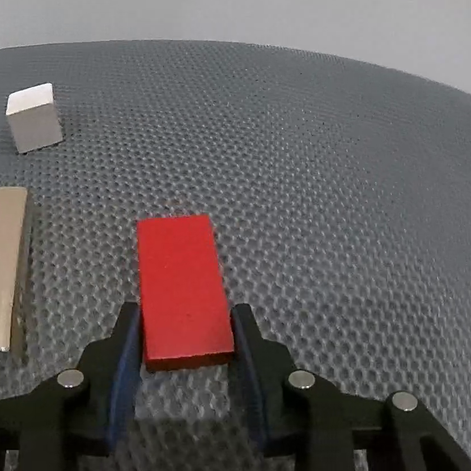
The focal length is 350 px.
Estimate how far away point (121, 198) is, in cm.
17.9
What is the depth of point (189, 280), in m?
0.134
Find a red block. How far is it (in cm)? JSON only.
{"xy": [183, 299], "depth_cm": 12.8}
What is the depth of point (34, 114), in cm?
18.9
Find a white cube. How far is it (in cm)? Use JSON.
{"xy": [32, 113], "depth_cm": 18.8}
